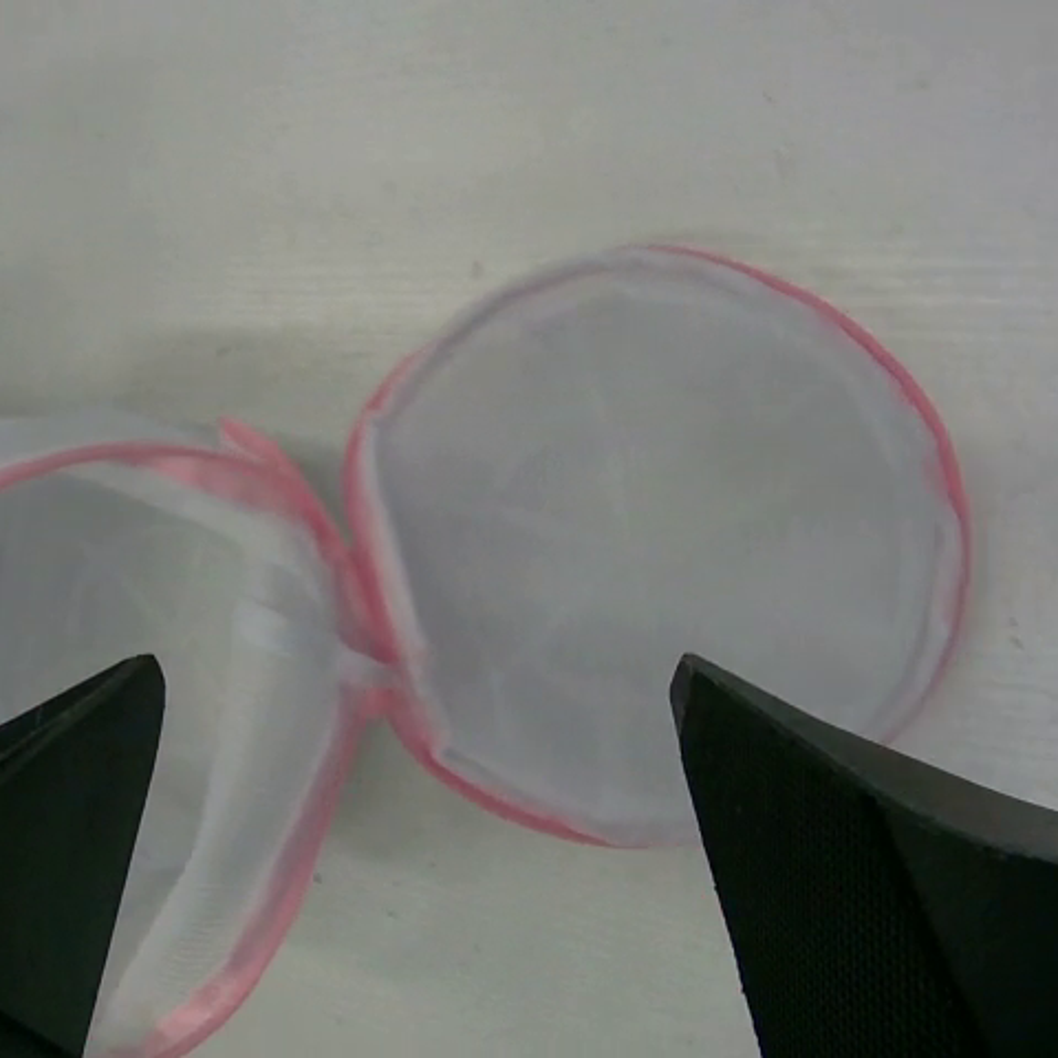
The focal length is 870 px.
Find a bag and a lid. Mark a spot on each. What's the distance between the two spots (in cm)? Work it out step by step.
Bag: pixel (73, 640), depth ≈ 35.5 cm
Lid: pixel (666, 532), depth ≈ 24.8 cm
Gap across the image ≈ 21.7 cm
Depth gap = 35.5 − 24.8 = 10.7 cm
Straight-line distance = √(gap across the image² + depth gap²) = √(21.7² + 10.7²) = 24.2 cm
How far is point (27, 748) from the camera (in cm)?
9.8
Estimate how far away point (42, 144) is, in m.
0.336
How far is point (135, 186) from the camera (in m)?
0.318
